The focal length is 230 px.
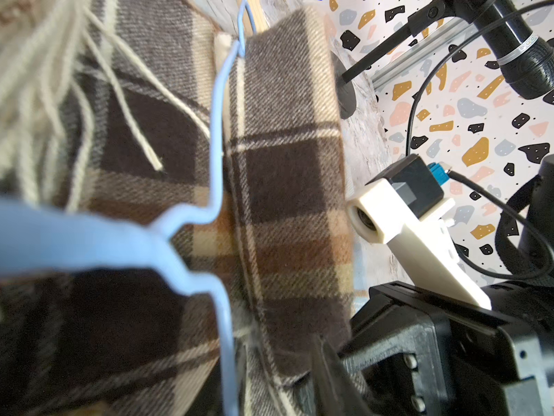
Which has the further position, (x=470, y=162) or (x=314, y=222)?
(x=470, y=162)

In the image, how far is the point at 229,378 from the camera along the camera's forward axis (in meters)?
0.072

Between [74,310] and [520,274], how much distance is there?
234mm

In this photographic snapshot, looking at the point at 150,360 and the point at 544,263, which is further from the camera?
the point at 544,263

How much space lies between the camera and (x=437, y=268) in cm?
12.4

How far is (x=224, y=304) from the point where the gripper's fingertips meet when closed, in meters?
0.041

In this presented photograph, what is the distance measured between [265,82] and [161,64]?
58mm

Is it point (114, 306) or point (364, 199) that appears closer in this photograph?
point (114, 306)

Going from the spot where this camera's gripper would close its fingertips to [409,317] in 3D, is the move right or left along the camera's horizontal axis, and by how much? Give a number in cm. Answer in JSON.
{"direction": "right", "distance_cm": 6.9}

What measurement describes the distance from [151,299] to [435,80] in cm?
74.4

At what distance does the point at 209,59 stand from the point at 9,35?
0.103 metres

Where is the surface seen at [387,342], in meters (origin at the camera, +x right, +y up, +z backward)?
(0.057, -0.065, -0.116)

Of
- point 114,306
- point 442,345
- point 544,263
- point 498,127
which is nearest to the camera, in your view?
point 114,306

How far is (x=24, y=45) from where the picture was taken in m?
0.079

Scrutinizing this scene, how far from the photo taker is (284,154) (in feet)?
0.409

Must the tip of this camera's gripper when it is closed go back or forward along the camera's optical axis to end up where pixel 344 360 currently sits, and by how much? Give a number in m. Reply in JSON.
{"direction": "forward", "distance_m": 0.027}

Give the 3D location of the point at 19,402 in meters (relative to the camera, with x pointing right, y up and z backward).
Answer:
(-0.076, -0.053, -0.067)

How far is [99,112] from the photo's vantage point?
0.329 ft

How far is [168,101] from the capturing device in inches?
5.05

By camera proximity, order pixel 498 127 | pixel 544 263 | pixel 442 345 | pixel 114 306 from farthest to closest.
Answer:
pixel 498 127 > pixel 544 263 > pixel 442 345 > pixel 114 306

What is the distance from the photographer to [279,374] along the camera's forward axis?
0.126m

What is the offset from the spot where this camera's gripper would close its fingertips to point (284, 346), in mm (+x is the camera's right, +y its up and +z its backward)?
(2, -17, -31)

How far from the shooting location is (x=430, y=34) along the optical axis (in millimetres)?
564

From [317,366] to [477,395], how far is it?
85 mm

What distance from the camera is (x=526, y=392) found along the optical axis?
0.090m

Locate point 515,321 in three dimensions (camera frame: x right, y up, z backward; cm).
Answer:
(10.7, -4.8, -10.1)

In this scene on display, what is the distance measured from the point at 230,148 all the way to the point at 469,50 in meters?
0.695
